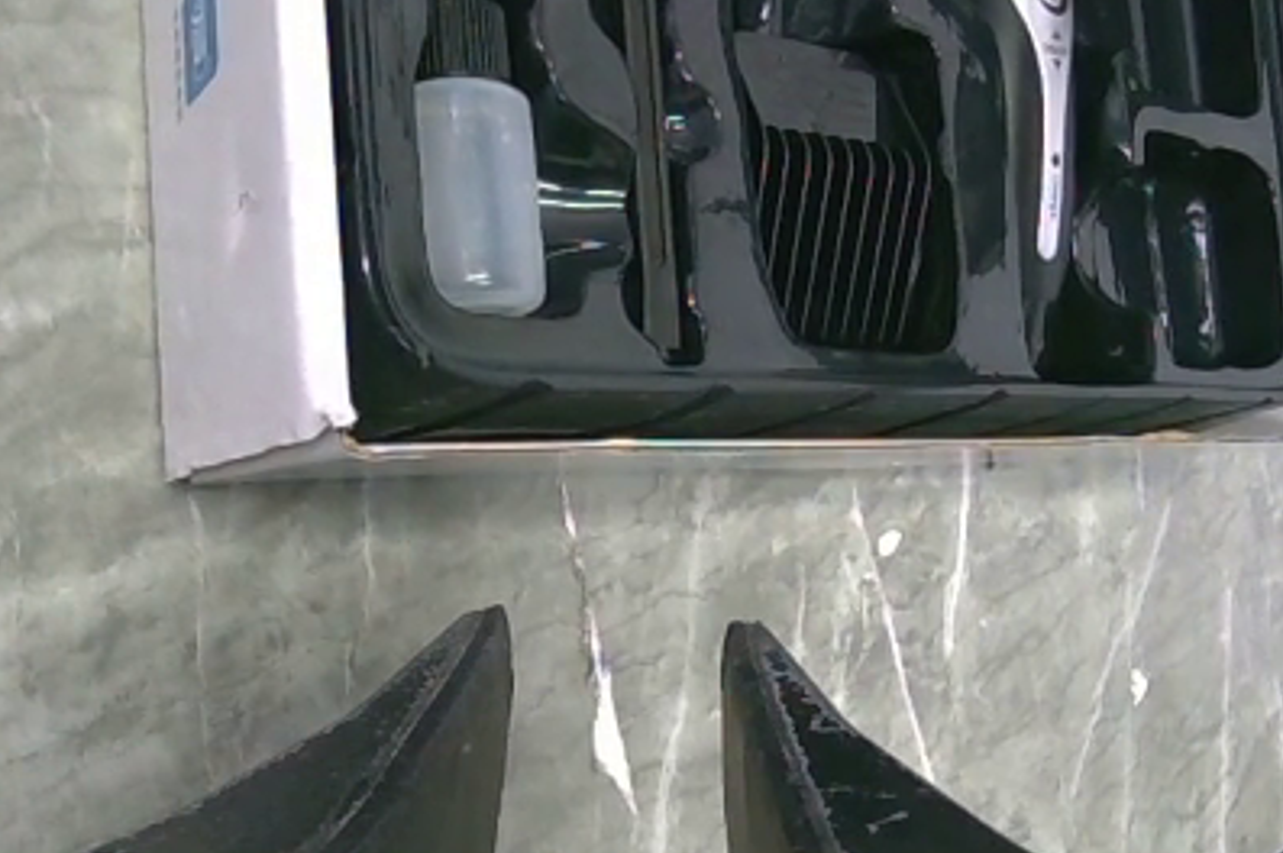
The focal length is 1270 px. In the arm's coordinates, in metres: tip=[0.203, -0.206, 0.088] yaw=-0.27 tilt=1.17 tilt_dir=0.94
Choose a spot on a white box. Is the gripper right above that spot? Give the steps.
White box: at (256, 389)
Spot straight below the gripper: (335, 656)
Offset right in the image ≈ -0.034 m
Offset up in the image ≈ 0.031 m
Image right, in the arm's axes = (cos(yaw), sin(yaw)) = (cos(-0.27), sin(-0.27)) = (0.964, -0.267)
Image up, in the arm's axes = (-sin(yaw), cos(yaw)) = (0.267, 0.964)
Move = offset right × image right + offset up × image up = -0.034 × (0.964, -0.267) + 0.031 × (0.267, 0.964) = (-0.024, 0.039) m
New position = tip + move = (0.203, -0.206) + (-0.024, 0.039) = (0.179, -0.167) m
Distance to move = √((-0.024)² + 0.039²) = 0.046 m
Lined up (within 0.02 m)? 0.046 ≥ 0.02, so no
